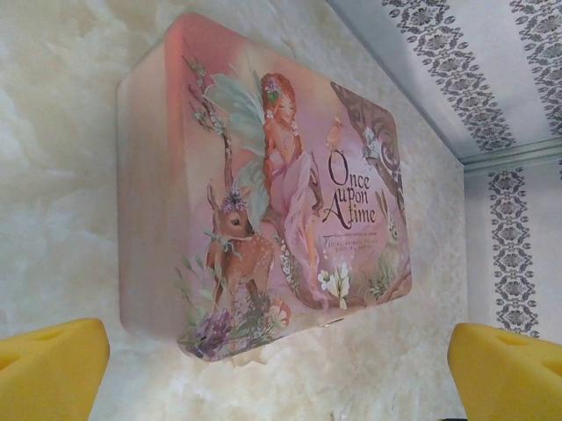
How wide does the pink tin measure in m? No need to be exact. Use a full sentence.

To fit around the pink tin, the fingers should spread 0.18 m.

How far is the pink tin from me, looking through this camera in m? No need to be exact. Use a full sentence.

The range from the camera to the pink tin is 0.20 m.

